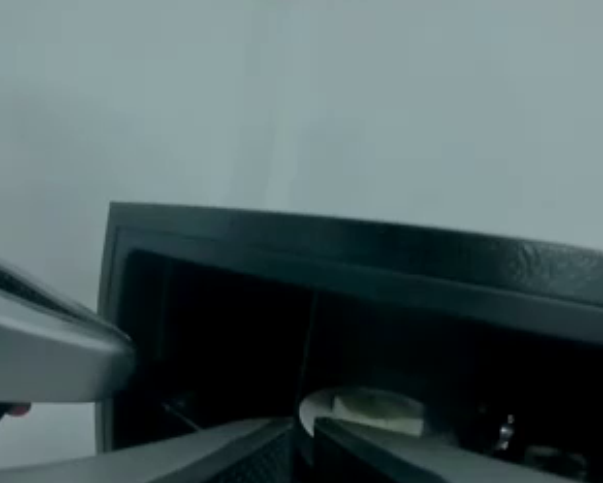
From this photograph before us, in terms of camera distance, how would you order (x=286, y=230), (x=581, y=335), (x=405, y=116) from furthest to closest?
(x=405, y=116) > (x=286, y=230) > (x=581, y=335)

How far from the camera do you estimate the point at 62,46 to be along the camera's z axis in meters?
0.42

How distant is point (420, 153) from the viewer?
2.066ft

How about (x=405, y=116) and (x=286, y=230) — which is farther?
(x=405, y=116)

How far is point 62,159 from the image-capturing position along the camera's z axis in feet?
1.49

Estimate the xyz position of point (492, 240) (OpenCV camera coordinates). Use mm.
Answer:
(74, -1, 110)

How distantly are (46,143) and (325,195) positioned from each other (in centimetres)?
56.3

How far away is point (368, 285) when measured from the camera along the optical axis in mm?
132

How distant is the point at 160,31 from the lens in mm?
574

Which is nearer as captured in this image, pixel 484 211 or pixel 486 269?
pixel 486 269

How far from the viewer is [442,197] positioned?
1.969 feet

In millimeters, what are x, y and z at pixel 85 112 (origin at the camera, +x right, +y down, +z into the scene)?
(-381, -235, 477)

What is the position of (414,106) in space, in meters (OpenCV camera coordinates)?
(0.246, -0.302, 0.645)

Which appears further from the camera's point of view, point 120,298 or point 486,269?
point 120,298

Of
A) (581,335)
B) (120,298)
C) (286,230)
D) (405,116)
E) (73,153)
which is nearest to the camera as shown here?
(581,335)

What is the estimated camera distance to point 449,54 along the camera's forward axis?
2.019ft

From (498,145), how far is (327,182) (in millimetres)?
379

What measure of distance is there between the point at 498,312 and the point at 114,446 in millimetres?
295

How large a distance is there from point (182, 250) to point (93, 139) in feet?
1.54

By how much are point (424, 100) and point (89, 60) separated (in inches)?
26.29

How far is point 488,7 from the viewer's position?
576 mm

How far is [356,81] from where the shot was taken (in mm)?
717

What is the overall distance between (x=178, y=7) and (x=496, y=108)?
71.9 cm
